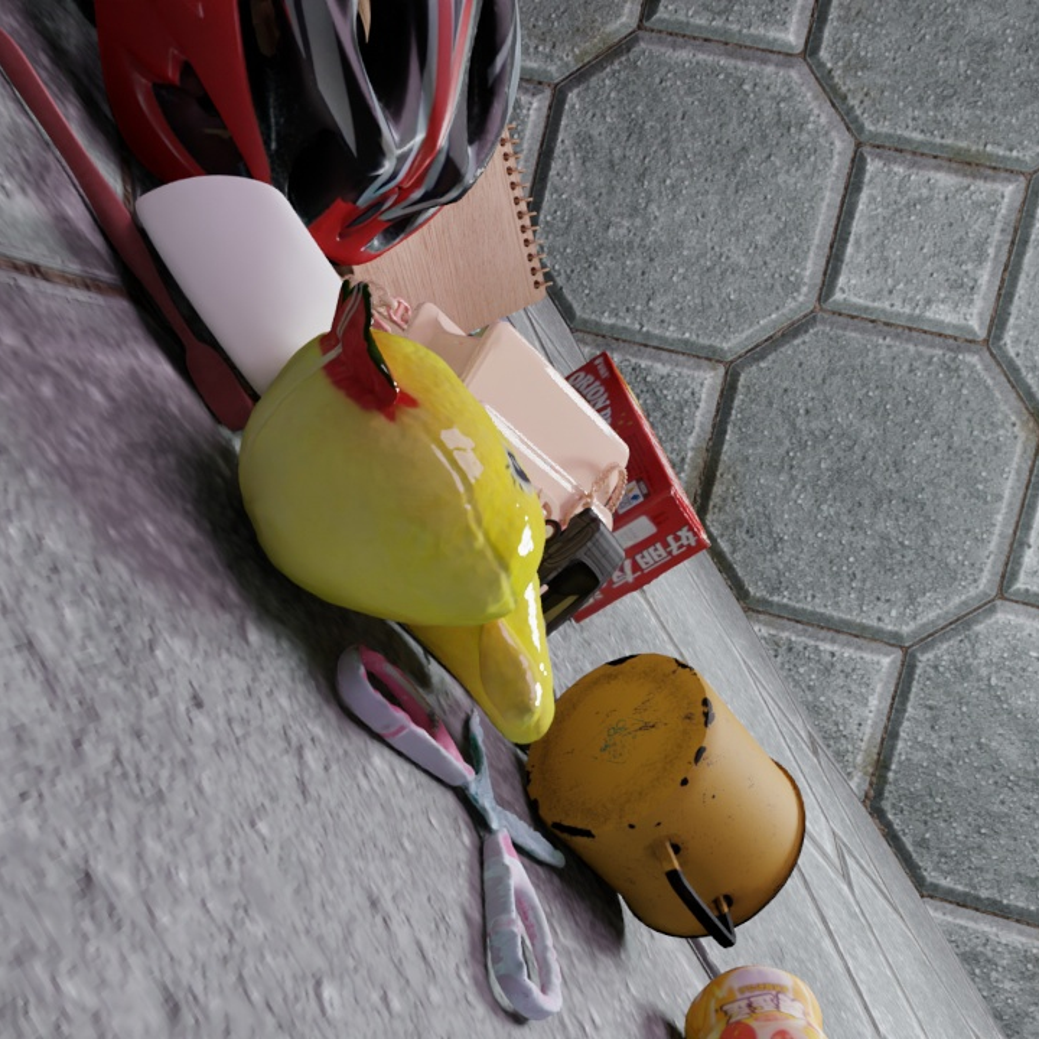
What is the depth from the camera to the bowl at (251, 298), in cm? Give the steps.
Edges: (141, 195), (271, 383)
Actual size across the line of sight ≈ 9.4 cm
Size in pixels = sqrt((271 - 141)^2 + (383 - 195)^2) = 229 px
Focal length ≈ 1320 px
Depth = focal length * actual size / size in pixels = 1320 * 9.4 / 229 = 54.2 cm
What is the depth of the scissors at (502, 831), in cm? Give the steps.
Edges: (362, 646), (552, 1017)
Actual size across the line of sight ≈ 15.7 cm
Size in pixels = sqrt((552 - 362)^2 + (1017 - 646)^2) = 417 px
Depth = focal length * actual size / size in pixels = 1320 * 15.7 / 417 = 49.7 cm
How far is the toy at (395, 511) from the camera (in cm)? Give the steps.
Edges: (237, 449), (553, 680)
Actual size across the line of sight ≈ 14.6 cm
Size in pixels = sqrt((553 - 237)^2 + (680 - 449)^2) = 391 px
Depth = focal length * actual size / size in pixels = 1320 * 14.6 / 391 = 49.3 cm
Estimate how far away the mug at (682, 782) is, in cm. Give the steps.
Edges: (563, 692), (774, 899)
Actual size across the line of sight ≈ 13.4 cm
Size in pixels = sqrt((774 - 563)^2 + (899 - 692)^2) = 296 px
Depth = focal length * actual size / size in pixels = 1320 * 13.4 / 296 = 59.8 cm
